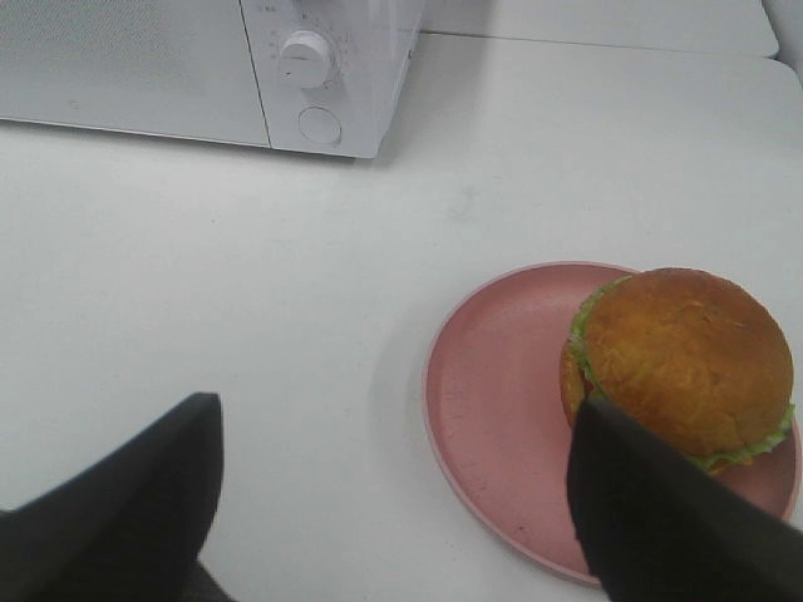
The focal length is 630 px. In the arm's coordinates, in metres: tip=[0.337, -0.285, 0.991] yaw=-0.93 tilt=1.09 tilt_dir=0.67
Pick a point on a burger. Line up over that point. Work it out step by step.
Burger: at (670, 341)
Going straight down, the gripper lands: below the image
Error right in the image ≈ 0.119 m
Error up in the image ≈ 0.109 m
Image right, in the arm's axes = (cos(yaw), sin(yaw)) = (cos(-0.93), sin(-0.93)) = (0.598, -0.802)
Image up, in the arm's axes = (-sin(yaw), cos(yaw)) = (0.802, 0.598)
Move = error right × image right + error up × image up = 0.119 × (0.598, -0.802) + 0.109 × (0.802, 0.598) = (0.159, -0.030) m
Goal = tip + move = (0.337, -0.285) + (0.159, -0.030) = (0.496, -0.315) m
Length of the move = √(0.159² + (-0.030)²) = 0.162 m
Lined up to begin with (within 0.02 m)? 0.162 ≥ 0.02, so no
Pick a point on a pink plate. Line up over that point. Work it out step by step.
Pink plate: at (499, 435)
Going straight down, the gripper lands: below the image
Error right in the image ≈ 0.052 m
Error up in the image ≈ 0.116 m
Image right, in the arm's axes = (cos(yaw), sin(yaw)) = (cos(-0.93), sin(-0.93)) = (0.598, -0.802)
Image up, in the arm's axes = (-sin(yaw), cos(yaw)) = (0.802, 0.598)
Move = error right × image right + error up × image up = 0.052 × (0.598, -0.802) + 0.116 × (0.802, 0.598) = (0.124, 0.028) m
Goal = tip + move = (0.337, -0.285) + (0.124, 0.028) = (0.461, -0.257) m
Length of the move = √(0.124² + 0.028²) = 0.127 m
Lined up to begin with (within 0.02 m)? 0.127 ≥ 0.02, so no
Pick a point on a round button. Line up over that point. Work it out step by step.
Round button: at (319, 124)
Going straight down, the gripper lands: below the image
Error right in the image ≈ -0.067 m
Error up in the image ≈ 0.365 m
Image right, in the arm's axes = (cos(yaw), sin(yaw)) = (cos(-0.93), sin(-0.93)) = (0.598, -0.802)
Image up, in the arm's axes = (-sin(yaw), cos(yaw)) = (0.802, 0.598)
Move = error right × image right + error up × image up = -0.067 × (0.598, -0.802) + 0.365 × (0.802, 0.598) = (0.253, 0.272) m
Goal = tip + move = (0.337, -0.285) + (0.253, 0.272) = (0.590, -0.013) m
Length of the move = √(0.253² + 0.272²) = 0.371 m
Lined up to begin with (within 0.02 m)? 0.371 ≥ 0.02, so no
